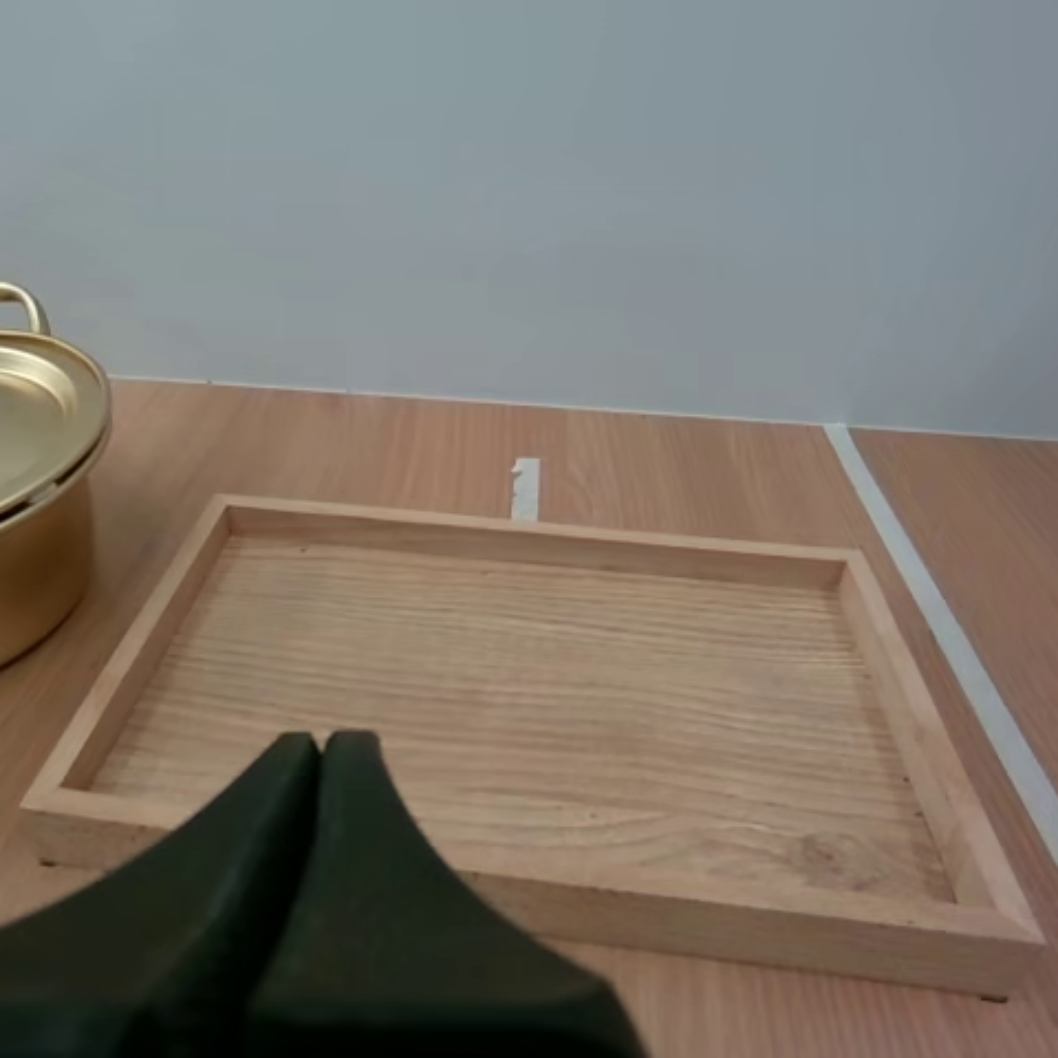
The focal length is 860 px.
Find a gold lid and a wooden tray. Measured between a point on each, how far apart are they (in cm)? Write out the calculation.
Gold lid: pixel (3, 408), depth: about 31.4 cm
Wooden tray: pixel (668, 743), depth: about 26.9 cm
Difference across the image: about 25.8 cm
Depth difference = 31.4 - 26.9 = 4.5 cm
Total distance = sqrt(difference across the image^2 + depth difference^2) = sqrt(25.8^2 + 4.5^2) = 26.2 cm
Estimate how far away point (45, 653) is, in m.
0.31
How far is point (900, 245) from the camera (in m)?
0.40
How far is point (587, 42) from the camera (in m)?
0.36
